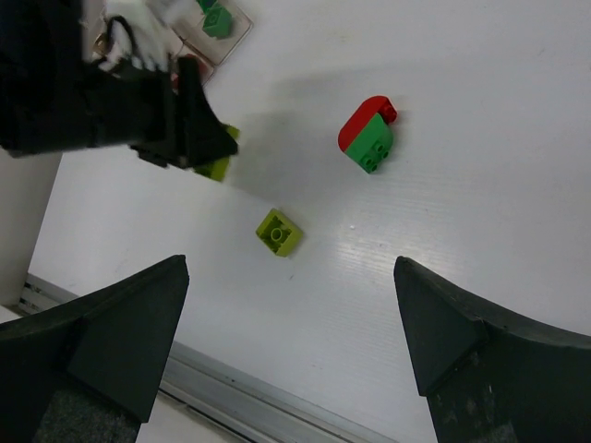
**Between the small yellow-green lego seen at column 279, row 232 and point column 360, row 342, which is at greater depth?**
The small yellow-green lego seen at column 279, row 232

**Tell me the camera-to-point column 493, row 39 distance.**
322 mm

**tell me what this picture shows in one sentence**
a white table seen from above with a few red, green and yellow-green toy bricks on it, a blurry dark shape by one of the bricks at the left, and black gripper fingers at the bottom.

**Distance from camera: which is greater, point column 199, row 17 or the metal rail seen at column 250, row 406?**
Point column 199, row 17

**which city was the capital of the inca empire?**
cusco

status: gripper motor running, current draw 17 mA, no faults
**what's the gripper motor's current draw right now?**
17 mA

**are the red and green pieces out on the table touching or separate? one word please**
touching

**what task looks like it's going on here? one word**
sorting

